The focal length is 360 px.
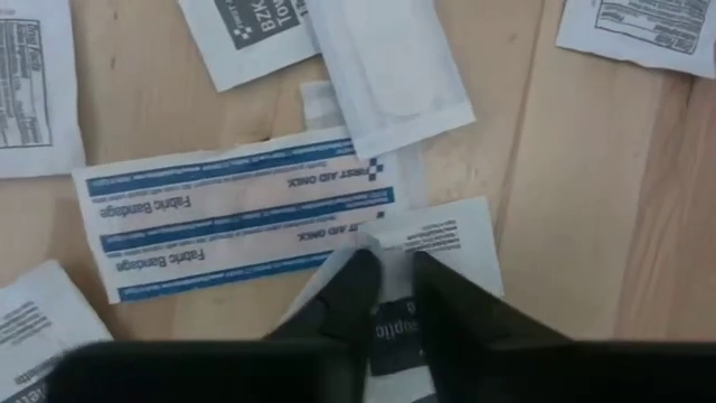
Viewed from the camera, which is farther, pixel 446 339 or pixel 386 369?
pixel 386 369

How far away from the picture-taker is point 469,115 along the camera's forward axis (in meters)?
0.102

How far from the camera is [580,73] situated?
0.343 ft

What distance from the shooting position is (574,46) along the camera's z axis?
0.104 meters

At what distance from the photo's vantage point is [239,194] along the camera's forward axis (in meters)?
0.097

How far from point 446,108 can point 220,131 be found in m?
0.062

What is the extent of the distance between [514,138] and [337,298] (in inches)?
2.71

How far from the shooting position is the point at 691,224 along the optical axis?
0.364 feet

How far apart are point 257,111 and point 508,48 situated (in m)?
0.072

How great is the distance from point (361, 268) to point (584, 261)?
6.9cm

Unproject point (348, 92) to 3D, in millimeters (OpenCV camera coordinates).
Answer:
(-3, -30, 98)

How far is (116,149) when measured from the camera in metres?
0.094

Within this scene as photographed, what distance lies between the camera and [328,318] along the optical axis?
0.214ft

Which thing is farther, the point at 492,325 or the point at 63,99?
the point at 63,99

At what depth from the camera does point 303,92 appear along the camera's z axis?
0.319ft

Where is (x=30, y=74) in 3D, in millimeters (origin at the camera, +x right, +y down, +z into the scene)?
(-82, -32, 91)

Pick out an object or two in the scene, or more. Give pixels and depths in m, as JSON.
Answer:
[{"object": "squarish dark-printed packet", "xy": [448, 240], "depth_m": 0.104}]
